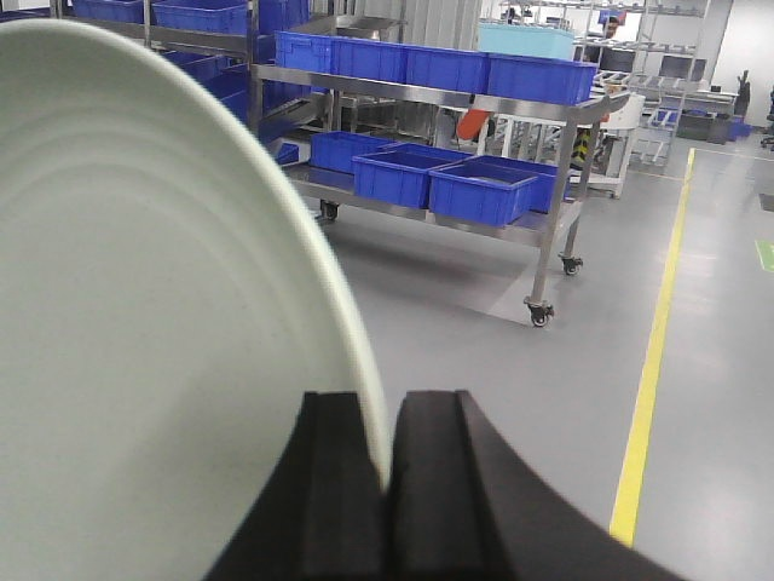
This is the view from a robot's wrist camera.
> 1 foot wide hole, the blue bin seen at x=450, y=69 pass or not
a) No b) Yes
b)
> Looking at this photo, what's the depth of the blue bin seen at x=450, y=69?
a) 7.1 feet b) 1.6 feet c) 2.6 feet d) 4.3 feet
a)
